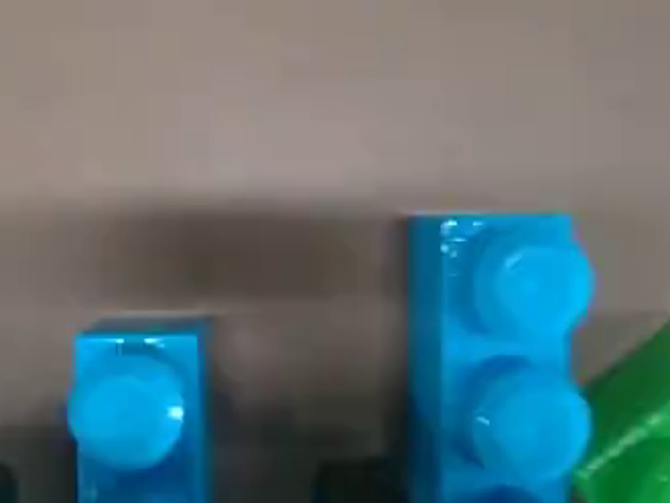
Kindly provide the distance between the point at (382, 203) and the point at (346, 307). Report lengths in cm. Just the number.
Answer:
3.2
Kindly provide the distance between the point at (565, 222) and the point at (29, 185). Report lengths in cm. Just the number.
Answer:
14.7
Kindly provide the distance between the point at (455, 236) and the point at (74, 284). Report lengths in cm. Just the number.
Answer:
11.0
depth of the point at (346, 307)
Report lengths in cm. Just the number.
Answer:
23.3
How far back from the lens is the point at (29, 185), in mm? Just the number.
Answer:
222
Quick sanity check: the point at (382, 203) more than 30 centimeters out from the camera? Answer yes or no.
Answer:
No
